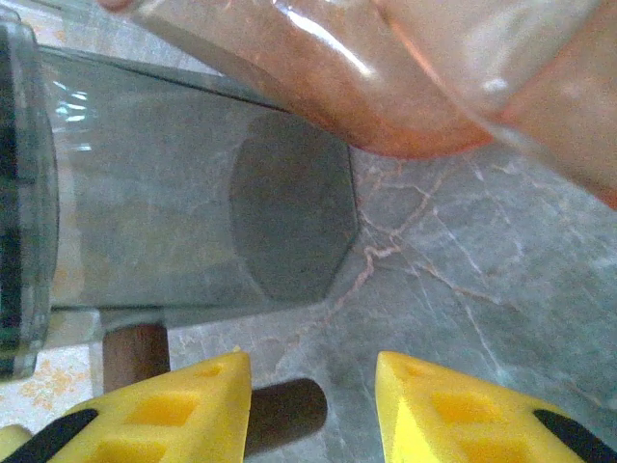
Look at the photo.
<question>Taking the brown handle at (290, 406) as the reference, how far behind it is the spot at pixel (311, 355) in depth, in millimeters? Digits only.</question>
<answer>34</answer>
<question>Which is nearer to the camera, would you say: the spot at pixel (13, 337) or the spot at pixel (514, 367)?</question>
<answer>spot at pixel (13, 337)</answer>
<question>Distance of the spot at pixel (296, 431) from the lens, in millimeters? Digits only.</question>
<answer>124</answer>
<question>Please report the distance between the lens and the spot at pixel (295, 424). (Unit: millimeters) Digits only.</question>
<answer>123</answer>
<question>Which one is closer up, the spot at pixel (358, 279) or the spot at pixel (533, 384)?</question>
<answer>spot at pixel (533, 384)</answer>
<question>How far apart, point to point, are the brown handle at (290, 406) and the spot at pixel (295, 424), in millimeters? Digits only.</question>
<answer>6</answer>
